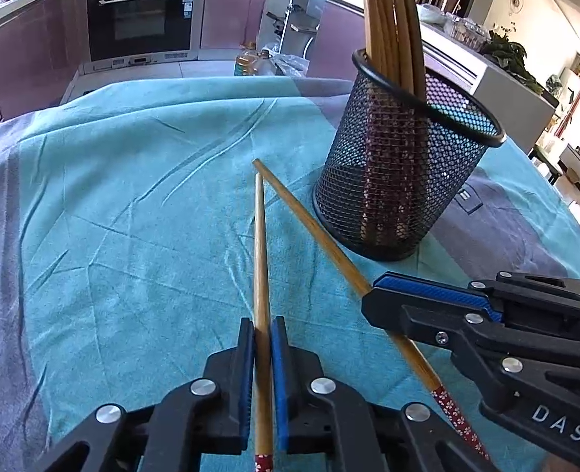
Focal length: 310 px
closer to camera: the oven seen at (142, 21) or the point at (114, 230)?
the point at (114, 230)
Determine whether the point at (293, 361) or the bamboo chopstick seen at (260, 246) is closer to the camera.
the point at (293, 361)
What is the depth value of the point at (148, 33)?
163.1 cm
Tell me the distance between the camera and the point at (295, 98).
26.1 cm
please estimate depth for the point at (268, 212)
17.1 cm
Where along the depth axis is the point at (23, 331), counting from the camera?
9.3 cm
